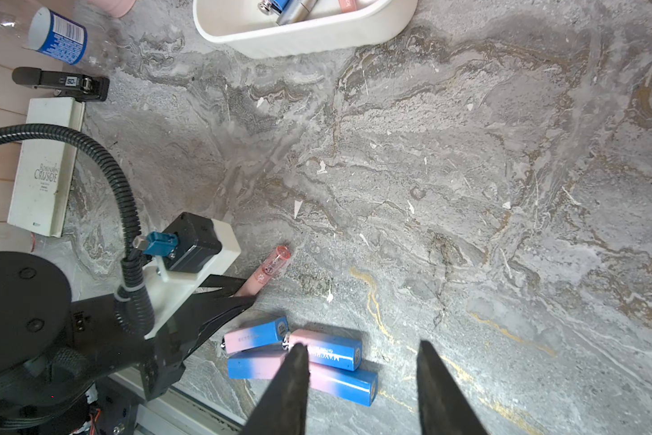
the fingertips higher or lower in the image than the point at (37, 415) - higher
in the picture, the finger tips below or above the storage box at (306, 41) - below
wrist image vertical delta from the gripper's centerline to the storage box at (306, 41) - 7.5 cm up
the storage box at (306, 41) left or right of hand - left
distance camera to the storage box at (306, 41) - 30.0 cm
